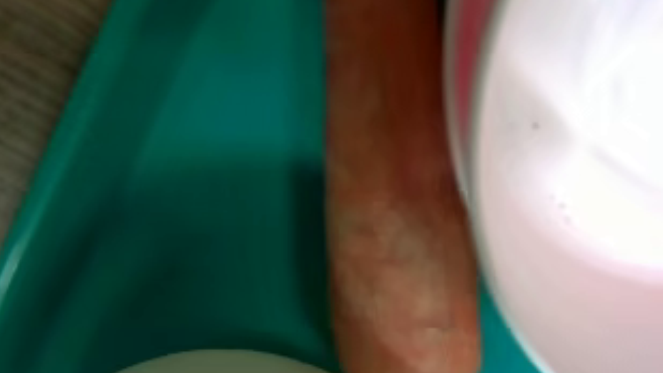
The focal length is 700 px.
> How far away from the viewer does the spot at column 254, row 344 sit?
16.3 cm
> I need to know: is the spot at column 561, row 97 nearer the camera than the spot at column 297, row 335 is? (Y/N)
Y
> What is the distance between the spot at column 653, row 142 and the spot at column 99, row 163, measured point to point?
11.0 cm
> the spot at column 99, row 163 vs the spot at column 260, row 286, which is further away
the spot at column 260, row 286
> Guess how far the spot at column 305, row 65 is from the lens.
13.9 cm
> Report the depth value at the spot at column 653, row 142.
14.6 cm
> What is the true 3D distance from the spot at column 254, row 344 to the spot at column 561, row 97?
8.5 cm
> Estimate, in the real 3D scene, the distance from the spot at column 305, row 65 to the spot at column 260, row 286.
5.1 cm
